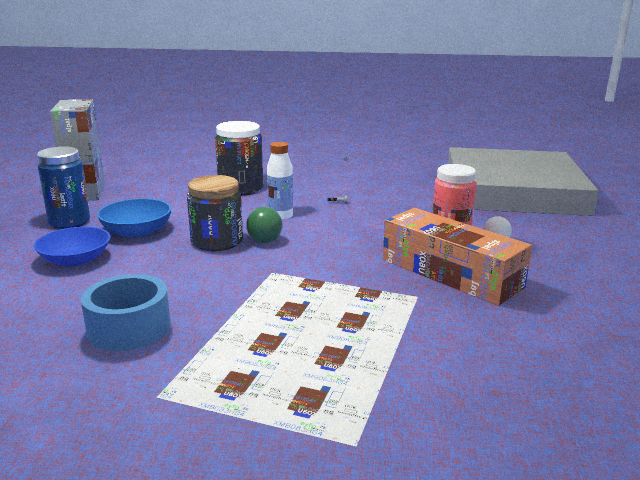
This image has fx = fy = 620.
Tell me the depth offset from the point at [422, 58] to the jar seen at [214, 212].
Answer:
-208.9 cm
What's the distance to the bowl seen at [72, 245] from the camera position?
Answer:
94.3 cm
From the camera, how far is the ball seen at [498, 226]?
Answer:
95.8 cm
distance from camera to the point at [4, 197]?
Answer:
116.0 cm
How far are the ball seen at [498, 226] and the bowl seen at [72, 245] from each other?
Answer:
65.5 cm
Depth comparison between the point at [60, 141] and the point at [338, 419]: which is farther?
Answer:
The point at [60, 141]
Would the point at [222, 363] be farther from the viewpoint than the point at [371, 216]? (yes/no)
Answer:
No
